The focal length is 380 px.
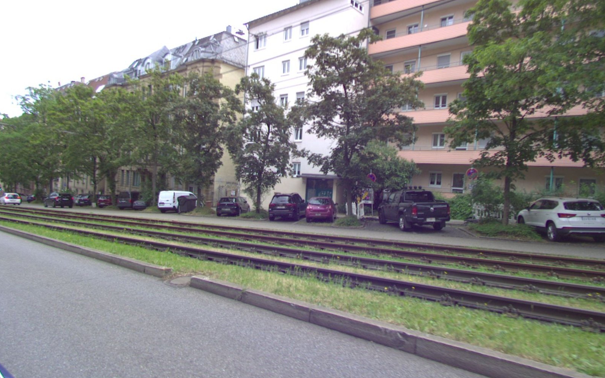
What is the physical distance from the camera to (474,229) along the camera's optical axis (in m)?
16.3

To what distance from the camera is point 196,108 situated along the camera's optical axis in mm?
26558

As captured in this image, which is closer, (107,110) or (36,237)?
(36,237)

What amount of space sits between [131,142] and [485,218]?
32.0 m

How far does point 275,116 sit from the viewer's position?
23.9 meters

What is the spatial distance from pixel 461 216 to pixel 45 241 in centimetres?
1971

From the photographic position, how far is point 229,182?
39994 mm

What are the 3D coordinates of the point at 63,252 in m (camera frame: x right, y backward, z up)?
(-5.97, -9.47, -1.54)

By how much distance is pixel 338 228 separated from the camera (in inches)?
718

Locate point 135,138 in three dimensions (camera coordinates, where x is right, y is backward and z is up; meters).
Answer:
(-14.43, -32.65, 4.23)

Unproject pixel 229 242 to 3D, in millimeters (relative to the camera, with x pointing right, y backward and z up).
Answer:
(-1964, -10167, -1399)

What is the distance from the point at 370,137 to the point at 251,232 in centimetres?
675

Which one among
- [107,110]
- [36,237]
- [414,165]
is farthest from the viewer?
[107,110]

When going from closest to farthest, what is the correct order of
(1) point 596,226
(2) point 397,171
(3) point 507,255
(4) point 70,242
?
(3) point 507,255 < (4) point 70,242 < (1) point 596,226 < (2) point 397,171

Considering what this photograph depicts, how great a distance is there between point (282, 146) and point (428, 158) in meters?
10.1

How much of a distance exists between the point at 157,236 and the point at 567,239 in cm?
1422

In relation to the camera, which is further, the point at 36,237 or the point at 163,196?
the point at 163,196

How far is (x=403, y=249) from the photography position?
32.0ft

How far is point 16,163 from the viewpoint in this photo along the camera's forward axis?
186ft

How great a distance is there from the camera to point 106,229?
14736 millimetres

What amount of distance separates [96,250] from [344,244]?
6041mm

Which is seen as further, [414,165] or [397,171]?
[414,165]

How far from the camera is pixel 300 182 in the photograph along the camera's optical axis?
30.1 meters
